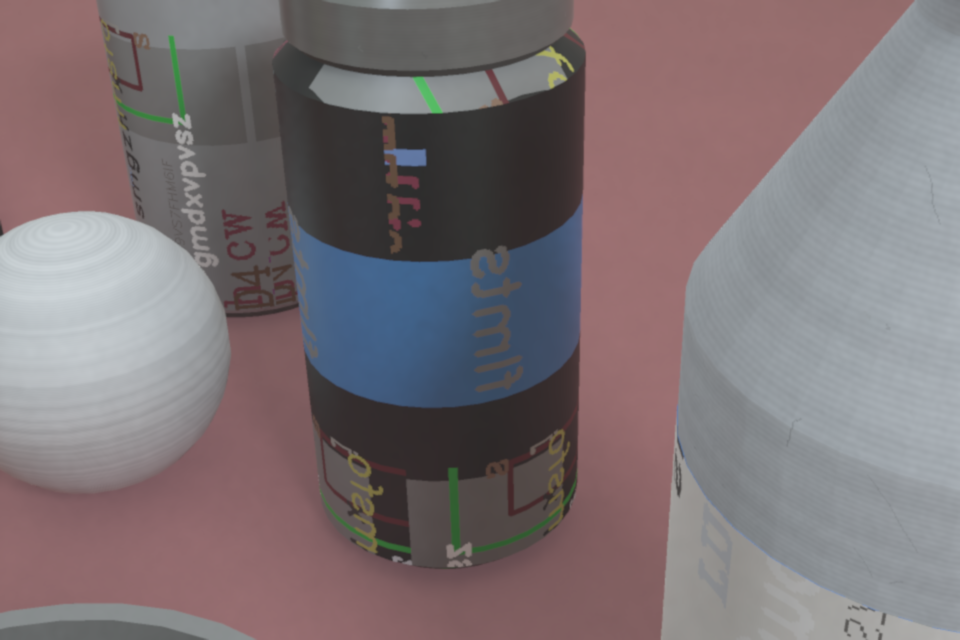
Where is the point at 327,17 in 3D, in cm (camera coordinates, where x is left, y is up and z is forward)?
(2.7, 5.3, 22.9)

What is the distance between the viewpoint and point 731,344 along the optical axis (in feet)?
0.461

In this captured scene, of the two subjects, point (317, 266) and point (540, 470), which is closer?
point (317, 266)

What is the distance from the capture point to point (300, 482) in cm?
32.2

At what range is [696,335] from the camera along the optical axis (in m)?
0.147

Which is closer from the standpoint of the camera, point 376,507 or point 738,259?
point 738,259

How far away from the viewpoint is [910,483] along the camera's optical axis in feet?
0.411

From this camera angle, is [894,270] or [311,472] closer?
[894,270]

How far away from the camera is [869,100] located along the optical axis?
134mm

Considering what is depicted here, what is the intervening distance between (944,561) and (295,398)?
0.244 meters

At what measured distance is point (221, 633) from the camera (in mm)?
166

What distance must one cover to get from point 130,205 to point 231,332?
0.097m

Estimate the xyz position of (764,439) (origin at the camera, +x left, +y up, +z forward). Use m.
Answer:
(-0.030, -0.012, 0.136)

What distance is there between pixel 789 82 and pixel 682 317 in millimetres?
192

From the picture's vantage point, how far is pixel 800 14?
0.605 m

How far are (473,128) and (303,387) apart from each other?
0.142 meters

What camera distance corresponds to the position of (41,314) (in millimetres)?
281
